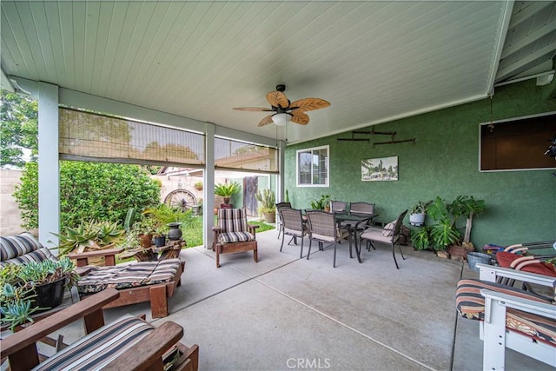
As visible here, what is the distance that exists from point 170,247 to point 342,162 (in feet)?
14.8

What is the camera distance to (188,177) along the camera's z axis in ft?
26.5

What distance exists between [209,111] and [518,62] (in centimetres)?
481

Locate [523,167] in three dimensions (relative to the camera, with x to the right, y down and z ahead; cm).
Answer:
(396, -29, 314)

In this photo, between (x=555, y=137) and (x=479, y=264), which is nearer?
(x=479, y=264)

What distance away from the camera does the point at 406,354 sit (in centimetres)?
154

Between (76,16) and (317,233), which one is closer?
(76,16)

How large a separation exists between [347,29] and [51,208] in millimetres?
4311

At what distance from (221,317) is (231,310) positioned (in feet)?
0.44

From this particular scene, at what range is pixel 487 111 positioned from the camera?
340 cm

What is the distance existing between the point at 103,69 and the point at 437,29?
3.78m

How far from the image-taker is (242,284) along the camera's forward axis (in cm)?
265

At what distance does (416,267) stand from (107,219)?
665 centimetres

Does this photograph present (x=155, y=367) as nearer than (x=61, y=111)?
Yes

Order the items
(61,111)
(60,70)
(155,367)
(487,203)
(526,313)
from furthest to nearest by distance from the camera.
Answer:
(487,203) > (61,111) > (60,70) > (526,313) > (155,367)

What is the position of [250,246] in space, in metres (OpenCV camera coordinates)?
(-0.49, 1.09, 3.47)

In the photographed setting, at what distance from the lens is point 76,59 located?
7.29 ft

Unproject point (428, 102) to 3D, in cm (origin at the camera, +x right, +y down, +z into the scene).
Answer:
(276, -153, 356)

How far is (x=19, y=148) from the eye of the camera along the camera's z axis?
195 inches

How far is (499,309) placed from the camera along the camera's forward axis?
125cm

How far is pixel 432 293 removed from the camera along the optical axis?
95.2 inches

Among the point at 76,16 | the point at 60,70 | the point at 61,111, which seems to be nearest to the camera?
the point at 76,16

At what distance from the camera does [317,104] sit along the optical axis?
2533mm
